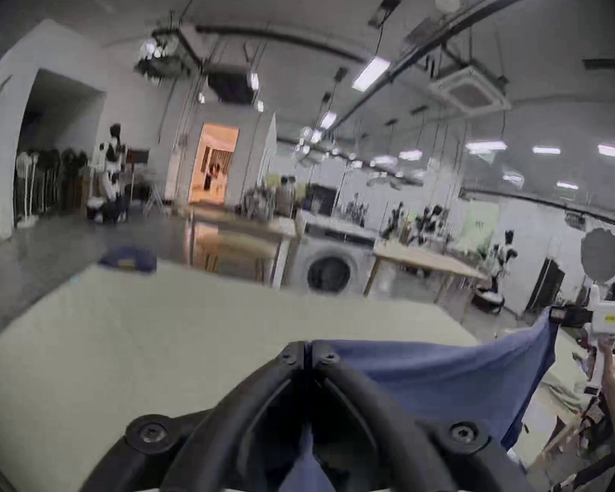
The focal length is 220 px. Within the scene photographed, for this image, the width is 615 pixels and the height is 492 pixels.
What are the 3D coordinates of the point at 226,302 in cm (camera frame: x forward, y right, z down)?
(85.0, -33.6, 23.5)

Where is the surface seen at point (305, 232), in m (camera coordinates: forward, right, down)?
(1.603, -0.011, -0.096)

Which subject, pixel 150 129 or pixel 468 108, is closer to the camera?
pixel 468 108

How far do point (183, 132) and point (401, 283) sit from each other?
22.017ft

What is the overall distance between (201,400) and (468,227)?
6.224 metres

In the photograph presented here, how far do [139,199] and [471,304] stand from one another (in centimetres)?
765.8

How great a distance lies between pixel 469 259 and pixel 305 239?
4.495 m

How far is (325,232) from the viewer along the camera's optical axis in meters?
1.620

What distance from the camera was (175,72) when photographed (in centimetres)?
373.8

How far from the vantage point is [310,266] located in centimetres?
169.4

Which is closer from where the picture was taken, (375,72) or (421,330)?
(421,330)

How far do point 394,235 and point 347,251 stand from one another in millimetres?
5901

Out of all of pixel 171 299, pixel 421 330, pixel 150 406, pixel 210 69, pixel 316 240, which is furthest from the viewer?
pixel 210 69

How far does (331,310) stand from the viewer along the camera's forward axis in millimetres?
1020

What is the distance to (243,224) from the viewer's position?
62.07 inches

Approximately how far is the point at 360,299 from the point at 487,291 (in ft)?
12.553

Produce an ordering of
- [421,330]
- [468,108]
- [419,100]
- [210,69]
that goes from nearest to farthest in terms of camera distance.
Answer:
[421,330], [468,108], [210,69], [419,100]

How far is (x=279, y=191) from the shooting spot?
602.6 cm

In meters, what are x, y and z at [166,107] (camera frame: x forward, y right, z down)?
(4.427, -3.858, -3.833)

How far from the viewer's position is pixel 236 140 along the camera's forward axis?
18.922 feet

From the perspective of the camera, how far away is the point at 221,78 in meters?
4.017

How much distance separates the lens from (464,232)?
4758 mm
